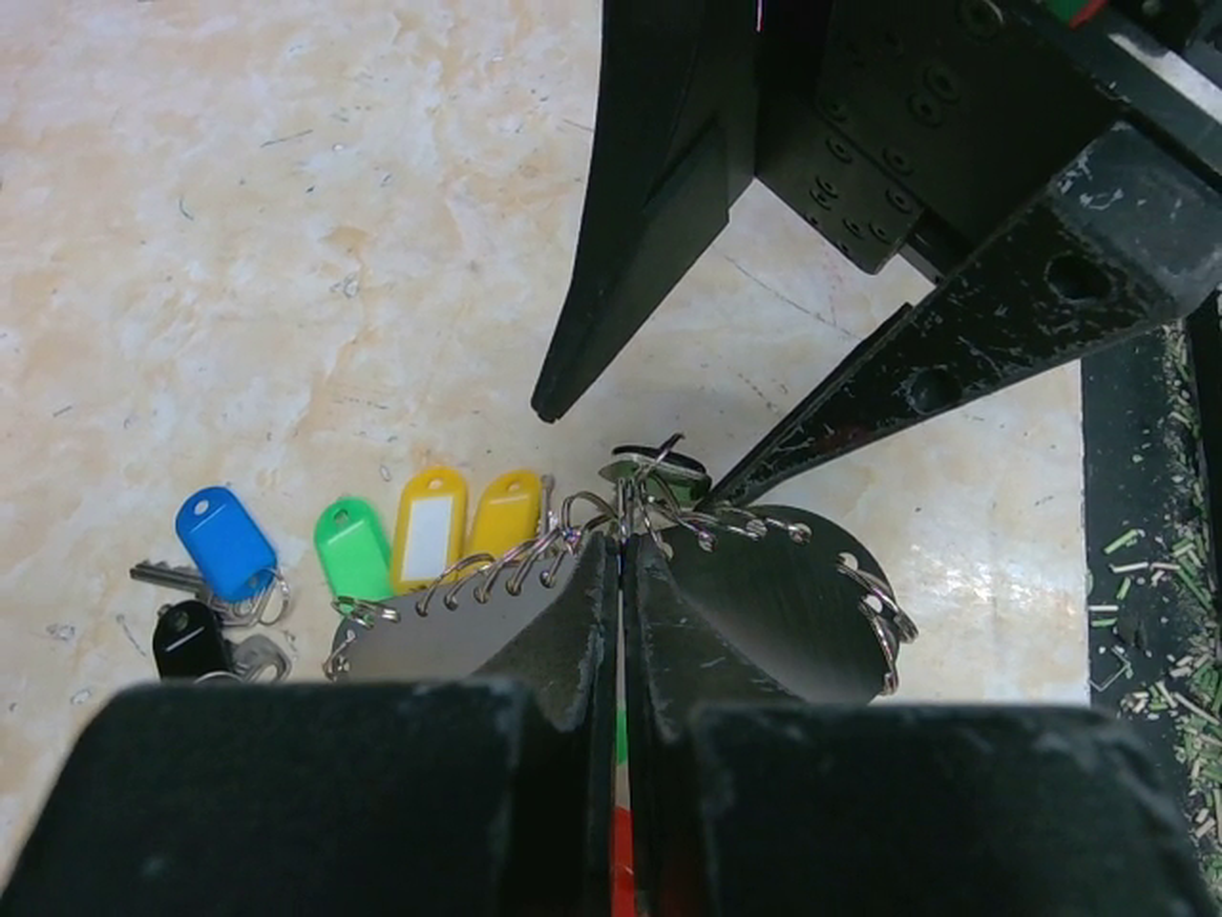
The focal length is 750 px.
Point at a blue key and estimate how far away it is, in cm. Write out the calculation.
Location: (222, 539)
Edge pixels: (198, 564), (255, 524)
Apparent size = √((255 − 198)² + (564 − 524)²) = 70 px
Real size ≈ 2.2 cm
Depth = focal length × real size ÷ apparent size = 750 × 2.2 ÷ 70 = 23.6 cm
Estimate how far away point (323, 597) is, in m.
0.237
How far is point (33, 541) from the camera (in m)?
0.259
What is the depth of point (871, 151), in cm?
12.9
